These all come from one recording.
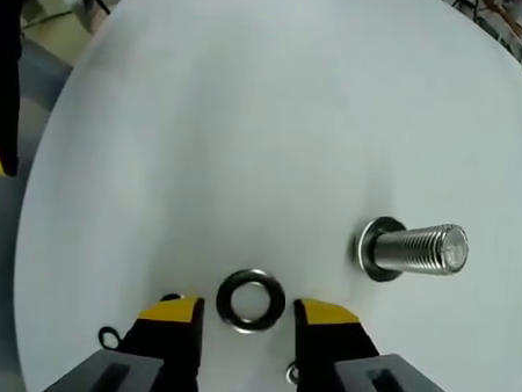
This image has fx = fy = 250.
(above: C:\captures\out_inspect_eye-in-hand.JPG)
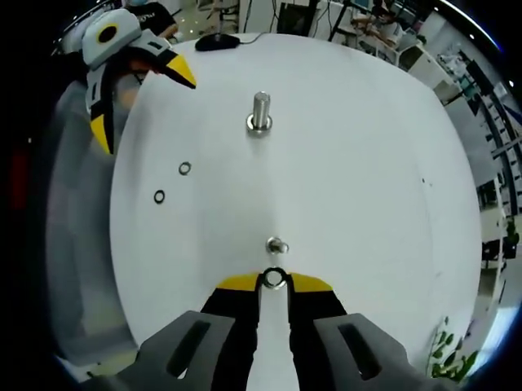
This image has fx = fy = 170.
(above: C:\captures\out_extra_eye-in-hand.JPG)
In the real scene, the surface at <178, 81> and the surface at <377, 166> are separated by 31.0 cm, point to point.
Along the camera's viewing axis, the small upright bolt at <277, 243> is 19.8 cm out.
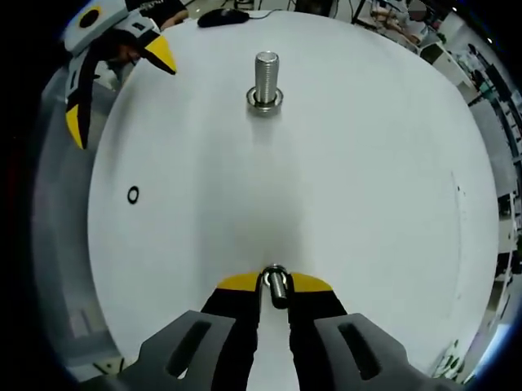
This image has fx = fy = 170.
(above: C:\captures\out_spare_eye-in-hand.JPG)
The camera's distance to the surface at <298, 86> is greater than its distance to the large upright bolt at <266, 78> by 5.6 cm.
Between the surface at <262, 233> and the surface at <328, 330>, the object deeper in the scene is the surface at <262, 233>.
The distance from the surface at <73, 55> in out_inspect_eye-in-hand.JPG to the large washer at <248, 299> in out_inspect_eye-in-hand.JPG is 25.2 cm.
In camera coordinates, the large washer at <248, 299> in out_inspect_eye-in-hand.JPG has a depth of 12.3 cm.
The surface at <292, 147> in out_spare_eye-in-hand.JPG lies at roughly 15.5 cm from the camera.
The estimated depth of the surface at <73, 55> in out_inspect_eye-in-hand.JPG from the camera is 15.1 cm.
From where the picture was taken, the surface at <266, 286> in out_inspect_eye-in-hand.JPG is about 12.4 cm away.
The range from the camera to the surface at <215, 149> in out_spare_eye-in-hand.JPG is 15.3 cm.
